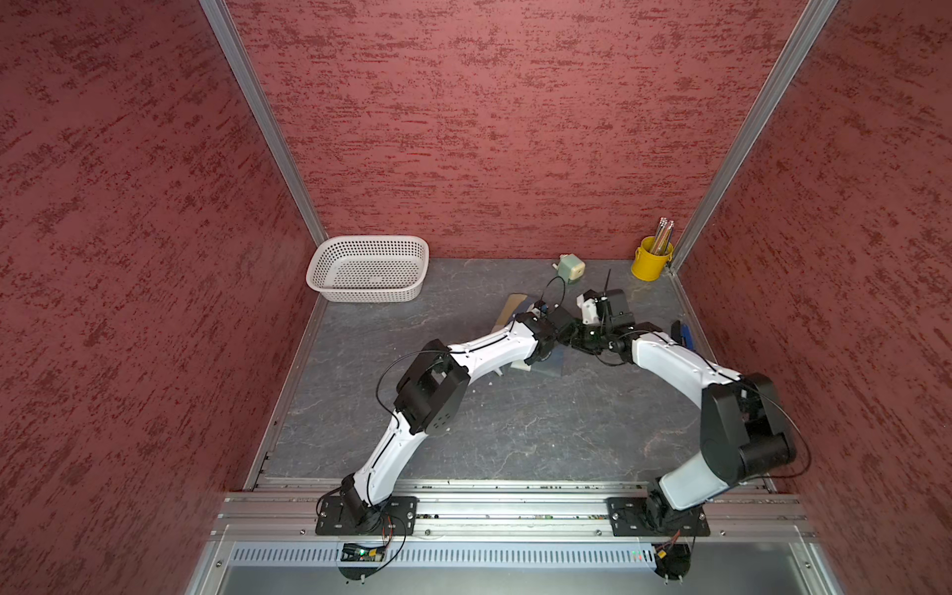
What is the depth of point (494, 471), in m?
0.817
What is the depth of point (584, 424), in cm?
88.7
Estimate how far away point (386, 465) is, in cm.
60.6
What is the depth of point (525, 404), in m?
0.915
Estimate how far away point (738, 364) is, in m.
0.960
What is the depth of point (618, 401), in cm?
92.7
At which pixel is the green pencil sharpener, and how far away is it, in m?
(569, 268), 1.126 m
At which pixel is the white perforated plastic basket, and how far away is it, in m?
(386, 267), 1.211 m
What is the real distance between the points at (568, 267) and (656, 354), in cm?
55.7
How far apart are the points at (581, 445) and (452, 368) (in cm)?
46.3
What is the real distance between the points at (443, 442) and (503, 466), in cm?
15.1
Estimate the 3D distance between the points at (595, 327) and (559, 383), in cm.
23.5
